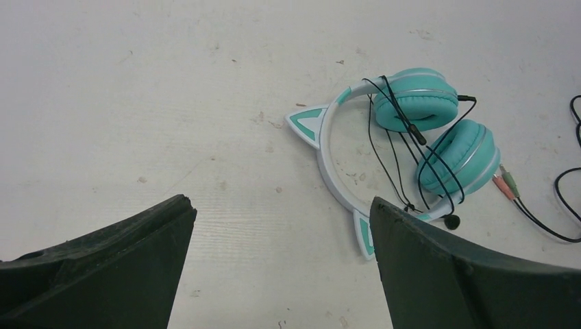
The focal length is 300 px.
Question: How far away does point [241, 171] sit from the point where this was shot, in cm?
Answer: About 31.5 cm.

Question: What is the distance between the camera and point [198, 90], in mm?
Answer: About 336 mm.

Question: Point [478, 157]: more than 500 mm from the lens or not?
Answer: Nope.

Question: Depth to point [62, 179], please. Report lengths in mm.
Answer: About 276 mm.

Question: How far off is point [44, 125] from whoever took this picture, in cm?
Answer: About 28.8 cm.

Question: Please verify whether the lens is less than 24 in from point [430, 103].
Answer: Yep.

